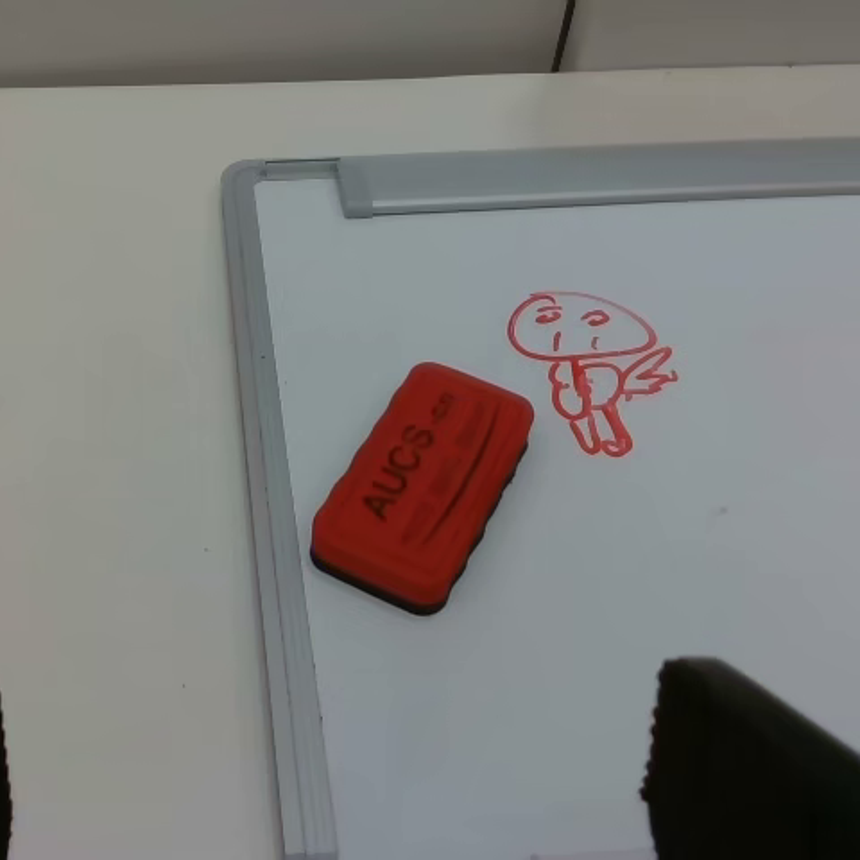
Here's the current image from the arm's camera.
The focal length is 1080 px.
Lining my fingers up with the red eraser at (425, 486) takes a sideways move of 5 cm right.
